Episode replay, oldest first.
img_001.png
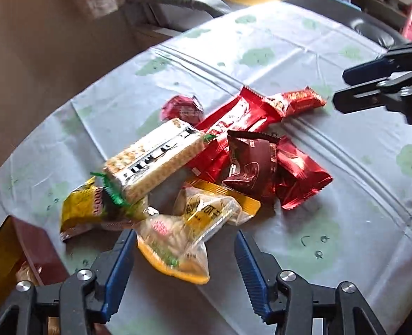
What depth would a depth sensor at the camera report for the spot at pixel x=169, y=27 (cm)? 87.1 cm.
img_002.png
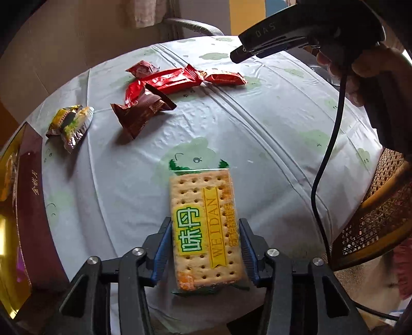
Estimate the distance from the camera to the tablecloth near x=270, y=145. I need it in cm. 16.5 cm.
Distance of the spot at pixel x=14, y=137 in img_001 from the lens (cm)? 91.3 cm.
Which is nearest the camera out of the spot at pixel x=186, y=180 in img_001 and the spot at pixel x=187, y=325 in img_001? The spot at pixel x=187, y=325 in img_001.
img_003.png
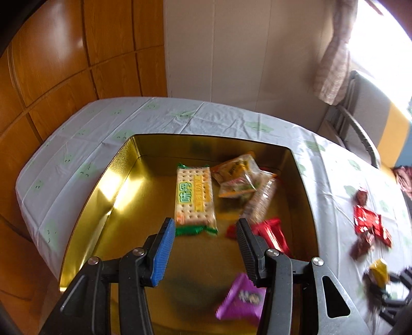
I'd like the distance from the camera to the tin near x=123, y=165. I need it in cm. 24.1 cm.
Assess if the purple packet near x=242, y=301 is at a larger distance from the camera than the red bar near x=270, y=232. No.
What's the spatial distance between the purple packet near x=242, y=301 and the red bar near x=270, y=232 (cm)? 8.8 cm.
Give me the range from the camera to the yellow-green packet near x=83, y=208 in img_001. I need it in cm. 17.9 cm.
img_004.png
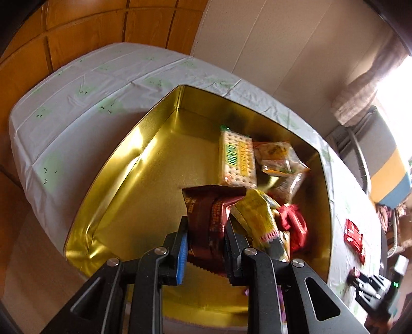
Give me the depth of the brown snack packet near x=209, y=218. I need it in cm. 9.7 cm.
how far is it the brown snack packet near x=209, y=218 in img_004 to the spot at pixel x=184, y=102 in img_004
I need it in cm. 21.7 cm.
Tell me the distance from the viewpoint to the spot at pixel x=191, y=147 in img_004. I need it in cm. 22.4 cm.
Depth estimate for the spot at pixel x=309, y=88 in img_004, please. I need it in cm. 87.3 cm.
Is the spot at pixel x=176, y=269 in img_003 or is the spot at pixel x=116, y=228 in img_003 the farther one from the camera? The spot at pixel x=116, y=228 in img_003.
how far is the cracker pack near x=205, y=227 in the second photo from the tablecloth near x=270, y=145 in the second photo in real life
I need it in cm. 12.0 cm.
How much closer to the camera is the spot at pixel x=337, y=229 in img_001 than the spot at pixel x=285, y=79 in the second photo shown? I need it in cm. 8.1 cm.
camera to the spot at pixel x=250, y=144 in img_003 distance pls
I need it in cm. 23.7 cm.
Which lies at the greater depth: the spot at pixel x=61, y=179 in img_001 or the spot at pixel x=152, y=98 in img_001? The spot at pixel x=152, y=98 in img_001.
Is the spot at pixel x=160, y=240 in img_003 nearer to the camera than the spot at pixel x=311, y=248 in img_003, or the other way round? The spot at pixel x=160, y=240 in img_003.
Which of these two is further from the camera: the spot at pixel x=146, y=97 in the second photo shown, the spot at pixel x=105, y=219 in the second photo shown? The spot at pixel x=146, y=97 in the second photo shown.
